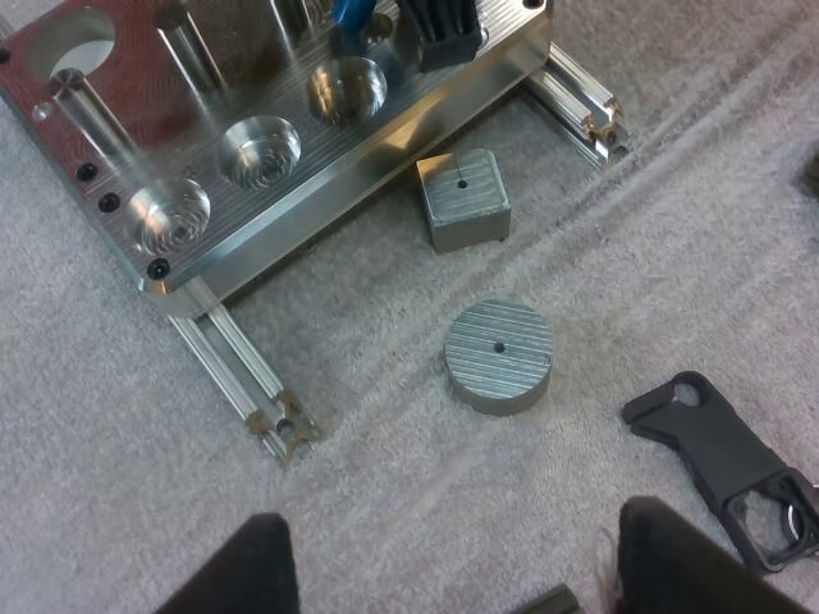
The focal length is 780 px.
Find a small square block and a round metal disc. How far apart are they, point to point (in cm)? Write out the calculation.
Small square block: pixel (465, 192), depth ≈ 38.7 cm
Round metal disc: pixel (499, 342), depth ≈ 35.7 cm
Difference across the image ≈ 7.5 cm
Depth difference = 38.7 − 35.7 = 3.0 cm
Distance = √(difference across the image² + depth difference²) = √(7.5² + 3.0²) = 8.1 cm
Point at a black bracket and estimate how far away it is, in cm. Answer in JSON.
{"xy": [730, 463], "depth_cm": 34.1}
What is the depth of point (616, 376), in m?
0.374
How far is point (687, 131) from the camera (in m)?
0.420
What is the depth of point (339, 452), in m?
0.374
